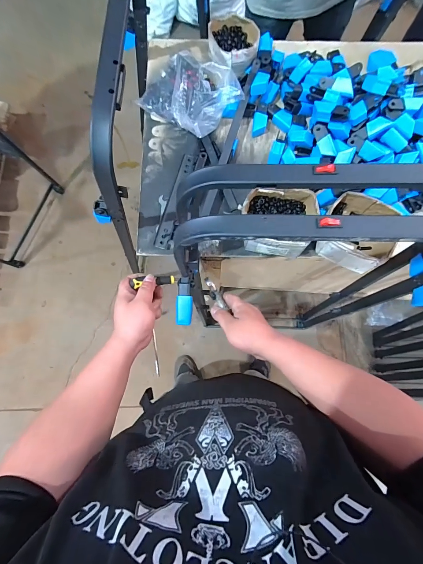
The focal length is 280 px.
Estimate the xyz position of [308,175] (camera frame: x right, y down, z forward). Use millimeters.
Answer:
(129, -142, 367)

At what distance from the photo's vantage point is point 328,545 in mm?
180

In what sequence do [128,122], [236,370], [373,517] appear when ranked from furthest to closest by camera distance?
[128,122]
[236,370]
[373,517]

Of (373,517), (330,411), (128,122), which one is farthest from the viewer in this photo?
(128,122)

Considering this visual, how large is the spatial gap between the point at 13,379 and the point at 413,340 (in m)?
1.874

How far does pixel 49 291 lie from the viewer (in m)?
1.450

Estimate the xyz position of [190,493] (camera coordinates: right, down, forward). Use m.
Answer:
(-0.019, 0.190, 0.247)

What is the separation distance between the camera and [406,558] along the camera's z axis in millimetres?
167

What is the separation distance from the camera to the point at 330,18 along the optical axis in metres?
1.013

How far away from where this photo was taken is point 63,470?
12.86 inches

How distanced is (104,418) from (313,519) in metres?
0.288

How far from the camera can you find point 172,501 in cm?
23.6

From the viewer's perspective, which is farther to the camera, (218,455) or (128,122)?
(128,122)

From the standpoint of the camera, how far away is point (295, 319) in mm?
1390

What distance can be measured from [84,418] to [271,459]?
245mm

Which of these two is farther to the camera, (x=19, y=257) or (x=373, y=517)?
(x=19, y=257)

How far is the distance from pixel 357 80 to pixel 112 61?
0.603 meters

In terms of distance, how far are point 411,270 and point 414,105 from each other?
399 millimetres

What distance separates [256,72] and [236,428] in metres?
0.825

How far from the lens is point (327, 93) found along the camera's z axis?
66.5 centimetres

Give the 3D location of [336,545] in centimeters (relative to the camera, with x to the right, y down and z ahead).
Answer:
(8.1, 17.2, 18.0)

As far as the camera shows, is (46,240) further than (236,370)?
Yes

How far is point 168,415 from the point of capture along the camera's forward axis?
33.8cm
